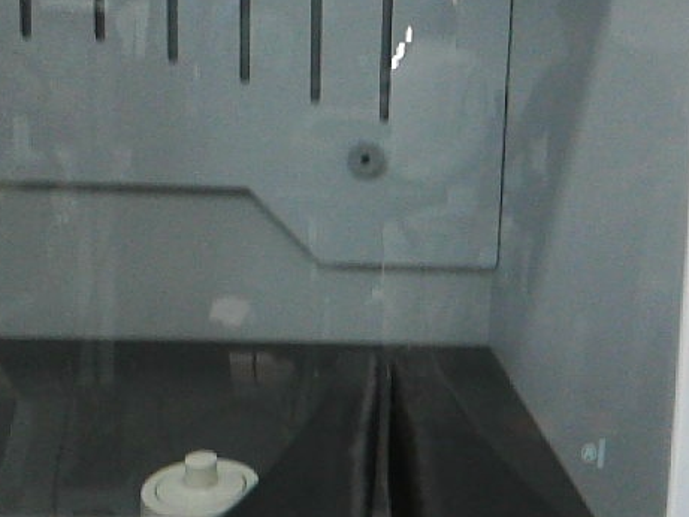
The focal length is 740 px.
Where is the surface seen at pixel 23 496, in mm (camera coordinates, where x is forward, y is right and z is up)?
(300, -124, -92)

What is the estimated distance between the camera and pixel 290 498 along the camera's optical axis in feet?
0.25

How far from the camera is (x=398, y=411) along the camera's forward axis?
10.0cm

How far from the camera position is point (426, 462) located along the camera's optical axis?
8.3cm

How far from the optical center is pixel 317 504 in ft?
0.24

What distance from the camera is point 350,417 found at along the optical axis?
0.312 ft

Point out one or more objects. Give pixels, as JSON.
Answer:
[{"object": "glassware", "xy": [193, 489]}]

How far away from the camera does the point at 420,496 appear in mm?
77

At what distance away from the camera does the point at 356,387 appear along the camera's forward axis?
0.344 feet

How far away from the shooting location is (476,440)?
9.0cm
